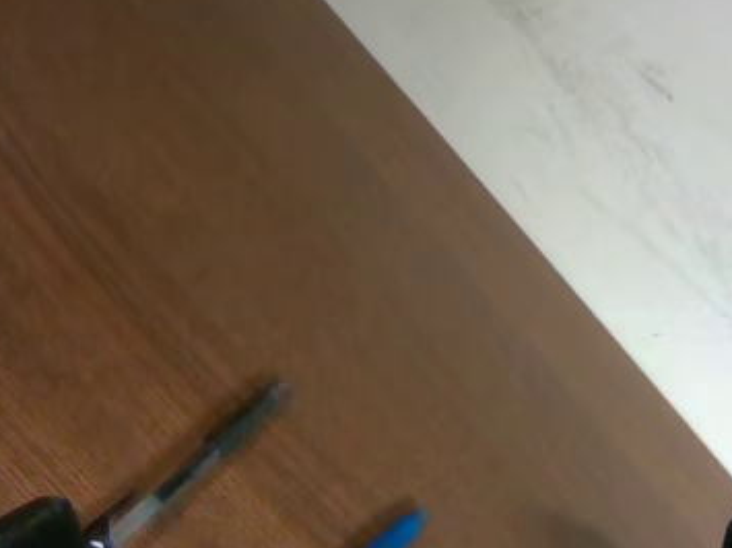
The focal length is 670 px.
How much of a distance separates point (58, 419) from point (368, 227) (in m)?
0.251

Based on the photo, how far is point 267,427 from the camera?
296mm

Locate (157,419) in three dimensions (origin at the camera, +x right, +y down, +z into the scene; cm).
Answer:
(-8.0, 5.6, 26.3)

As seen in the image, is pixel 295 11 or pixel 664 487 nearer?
pixel 664 487

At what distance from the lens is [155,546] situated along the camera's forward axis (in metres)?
0.233

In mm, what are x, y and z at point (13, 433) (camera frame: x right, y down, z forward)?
(-115, 53, 225)

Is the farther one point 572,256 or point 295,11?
point 572,256

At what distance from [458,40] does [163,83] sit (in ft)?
0.996

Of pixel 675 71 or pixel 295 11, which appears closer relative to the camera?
pixel 675 71

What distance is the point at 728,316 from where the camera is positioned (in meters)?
0.582

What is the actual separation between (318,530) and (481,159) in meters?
0.431

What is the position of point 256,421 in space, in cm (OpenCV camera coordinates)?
(-4.6, 6.3, 29.0)

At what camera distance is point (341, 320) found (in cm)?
37.3

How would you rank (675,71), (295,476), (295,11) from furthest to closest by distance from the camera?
(295,11), (675,71), (295,476)

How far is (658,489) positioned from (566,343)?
0.447 feet

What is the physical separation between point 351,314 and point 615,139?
0.327m

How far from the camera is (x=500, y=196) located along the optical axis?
2.082 ft

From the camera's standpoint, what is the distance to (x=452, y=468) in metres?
0.360

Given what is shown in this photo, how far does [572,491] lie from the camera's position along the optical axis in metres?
0.426

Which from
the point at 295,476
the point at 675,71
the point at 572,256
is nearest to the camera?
the point at 295,476

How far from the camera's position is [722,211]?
1.819ft

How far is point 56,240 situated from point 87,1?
180 millimetres

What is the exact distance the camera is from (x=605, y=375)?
566 mm
